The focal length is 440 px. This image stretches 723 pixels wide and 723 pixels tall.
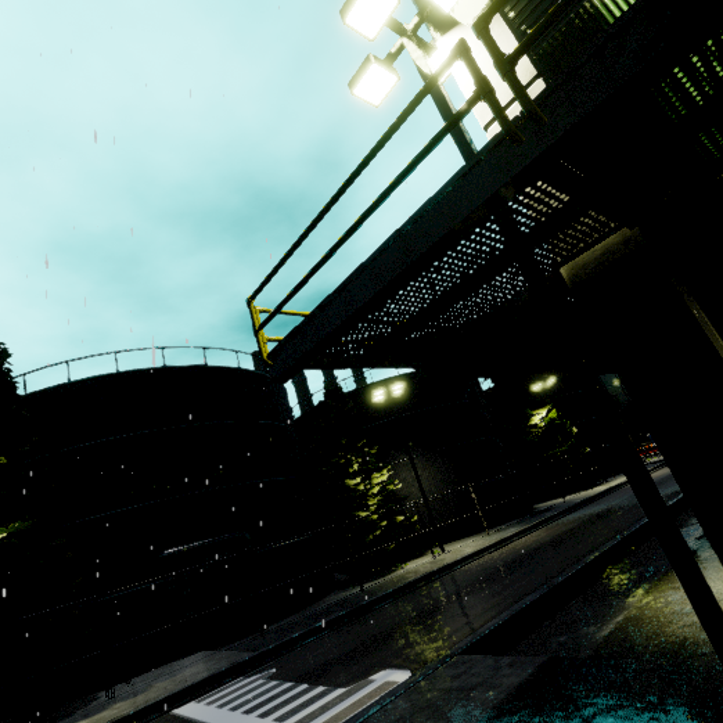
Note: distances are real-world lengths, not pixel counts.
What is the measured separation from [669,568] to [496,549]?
11.4 metres

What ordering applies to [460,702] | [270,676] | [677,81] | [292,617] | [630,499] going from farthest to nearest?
[630,499], [292,617], [270,676], [460,702], [677,81]

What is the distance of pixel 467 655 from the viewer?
321 inches

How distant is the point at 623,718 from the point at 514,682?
6.16 feet

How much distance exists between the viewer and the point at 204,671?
514 inches

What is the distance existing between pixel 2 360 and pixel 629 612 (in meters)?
21.4

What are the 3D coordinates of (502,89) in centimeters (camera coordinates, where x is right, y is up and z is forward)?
(201, 393, 654)

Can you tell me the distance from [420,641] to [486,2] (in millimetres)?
12724

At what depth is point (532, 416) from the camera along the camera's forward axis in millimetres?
45830

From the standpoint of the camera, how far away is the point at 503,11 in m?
6.58

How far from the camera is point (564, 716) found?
5331mm

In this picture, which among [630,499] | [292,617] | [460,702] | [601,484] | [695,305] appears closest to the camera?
[695,305]

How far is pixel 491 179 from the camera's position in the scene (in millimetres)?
3537

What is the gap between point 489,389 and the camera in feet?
164

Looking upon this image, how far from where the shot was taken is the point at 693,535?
1408 centimetres

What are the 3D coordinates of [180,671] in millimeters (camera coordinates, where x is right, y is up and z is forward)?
(-5896, -10033, 14043)

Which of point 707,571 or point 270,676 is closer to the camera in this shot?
point 707,571

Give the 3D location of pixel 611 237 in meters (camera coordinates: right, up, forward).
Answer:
(2.97, 1.48, 5.50)

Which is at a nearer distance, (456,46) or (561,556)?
(456,46)

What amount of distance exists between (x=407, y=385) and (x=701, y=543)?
2302 cm

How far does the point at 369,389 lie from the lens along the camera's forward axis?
34018mm

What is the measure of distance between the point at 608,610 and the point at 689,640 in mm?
3457

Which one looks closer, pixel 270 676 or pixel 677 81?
pixel 677 81
